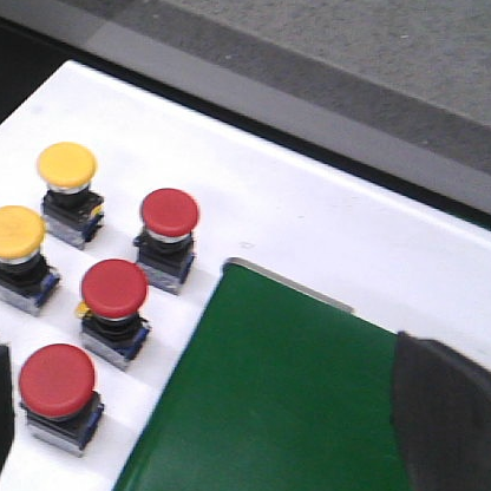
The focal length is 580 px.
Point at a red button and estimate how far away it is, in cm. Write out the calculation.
Pixel: (57, 377)
Edge pixels: (57, 344), (57, 417)
Size in the image = 417 - 344 = 73 px
True size ~ 3.7 cm
Distance from the camera = focal length * true size / size in the image = 580 * 3.7 / 73 = 29.4 cm
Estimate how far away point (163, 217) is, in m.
0.36
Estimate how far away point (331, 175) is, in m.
0.50
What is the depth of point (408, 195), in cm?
50.3
